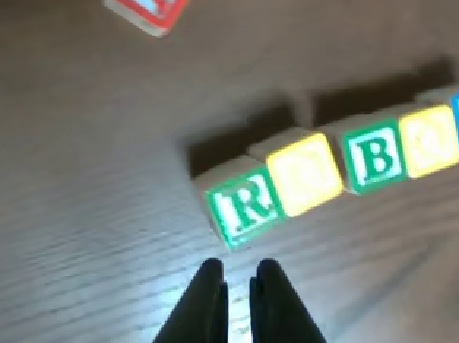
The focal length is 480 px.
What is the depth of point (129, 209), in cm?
22.0
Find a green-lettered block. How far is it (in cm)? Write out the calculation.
Position in the image: (237, 186)
Edges: (209, 215), (273, 185)
Size in pixels = sqrt((273 - 209)^2 + (215 - 185)^2) = 71 px
Physical size: about 3.0 cm
Depth = focal length * physical size / size in pixels = 480 * 3.0 / 71 = 20.3 cm
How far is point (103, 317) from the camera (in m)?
0.220
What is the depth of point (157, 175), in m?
0.223
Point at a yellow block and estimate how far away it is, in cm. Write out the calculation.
Position in the image: (429, 126)
Edges: (423, 110), (436, 170)
Size in pixels = sqrt((436 - 423)^2 + (170 - 110)^2) = 61 px
Physical size: about 3.0 cm
Depth = focal length * physical size / size in pixels = 480 * 3.0 / 61 = 23.6 cm
